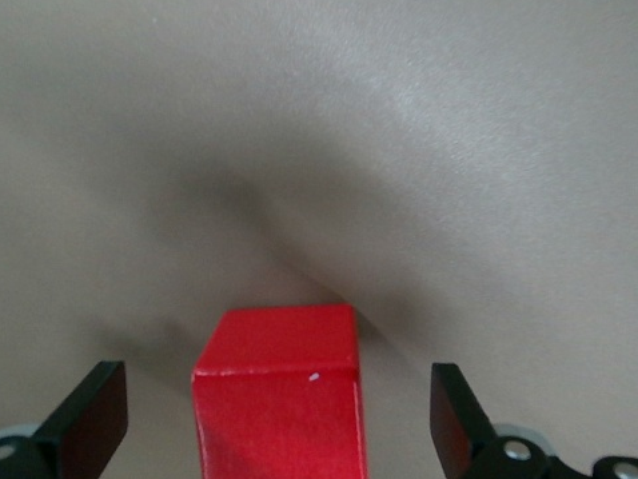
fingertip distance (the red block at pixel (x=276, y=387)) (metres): 0.015
